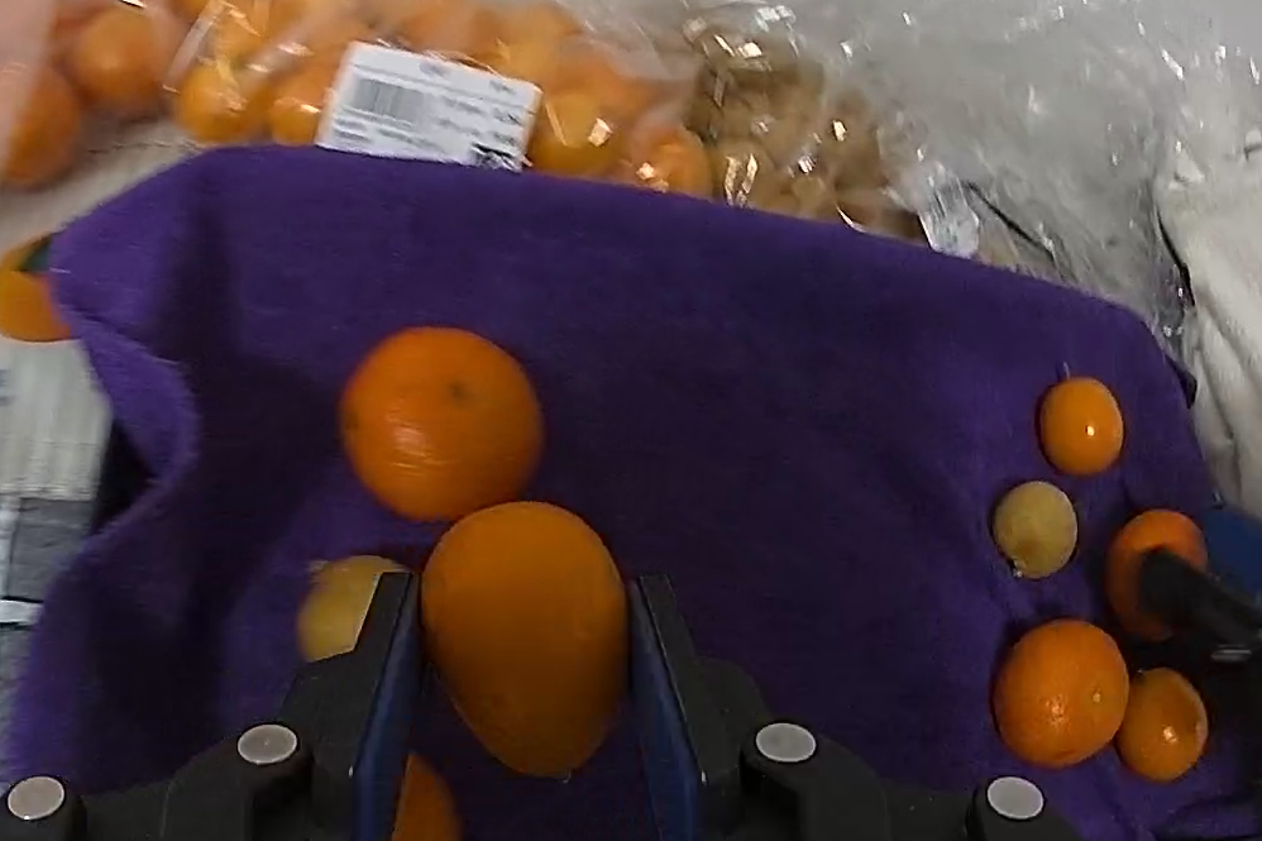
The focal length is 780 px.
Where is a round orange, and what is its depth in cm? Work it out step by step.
Position in the image: (439, 423)
Endpoints: (339, 425), (543, 425)
Span in the image = 543 − 339 = 204 px
Physical span ≈ 4.2 cm
Distance from the camera = focal length × physical span / span in the image = 780 × 4.2 / 204 = 16.1 cm
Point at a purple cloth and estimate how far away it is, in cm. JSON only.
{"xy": [726, 330], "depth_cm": 20.7}
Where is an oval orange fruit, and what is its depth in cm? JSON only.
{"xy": [524, 635], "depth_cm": 10.4}
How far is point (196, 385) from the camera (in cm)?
14.8
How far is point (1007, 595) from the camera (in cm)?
19.1
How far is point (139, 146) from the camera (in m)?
0.215
